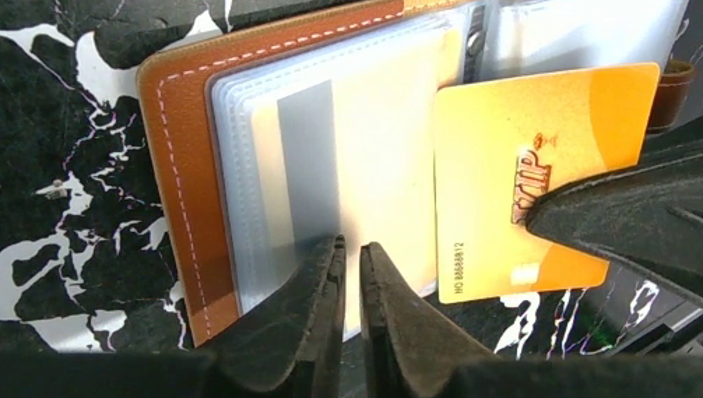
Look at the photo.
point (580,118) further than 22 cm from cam no
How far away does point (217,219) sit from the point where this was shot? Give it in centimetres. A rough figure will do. about 13 cm
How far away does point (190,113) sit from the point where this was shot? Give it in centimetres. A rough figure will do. about 11 cm
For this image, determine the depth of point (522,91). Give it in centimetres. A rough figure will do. about 14 cm
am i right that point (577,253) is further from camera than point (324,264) yes
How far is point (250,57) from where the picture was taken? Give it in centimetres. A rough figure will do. about 11 cm
